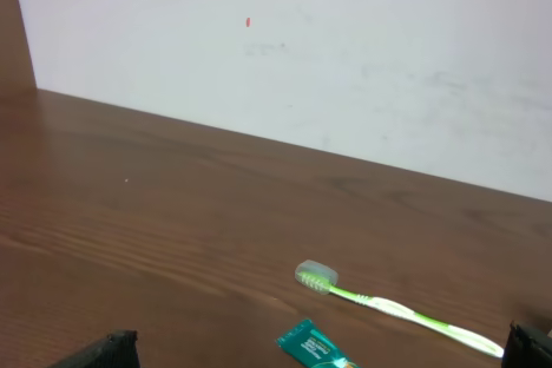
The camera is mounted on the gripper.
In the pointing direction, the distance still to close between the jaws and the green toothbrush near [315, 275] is 22 cm.
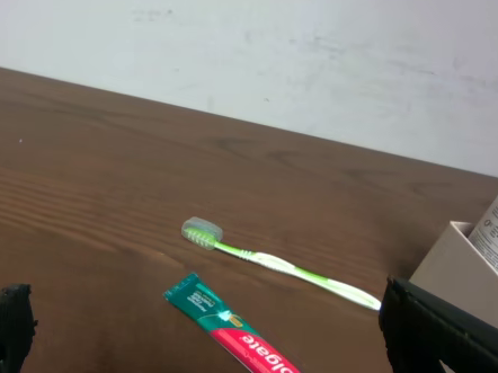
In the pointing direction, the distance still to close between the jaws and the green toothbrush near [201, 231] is 22 cm.
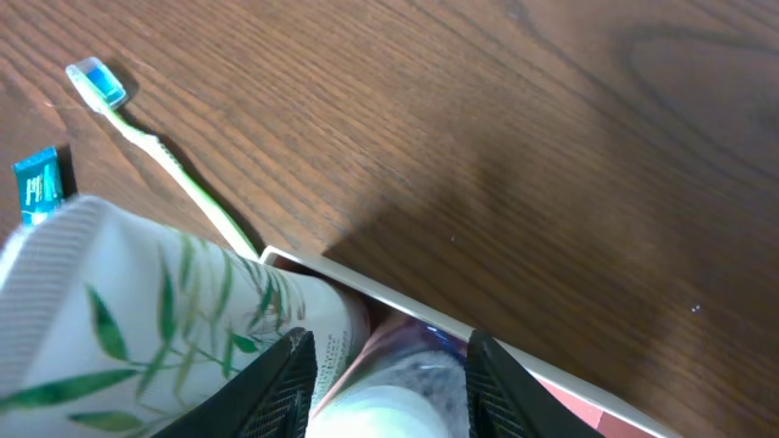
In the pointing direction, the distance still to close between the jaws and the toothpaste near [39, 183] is 17 cm.
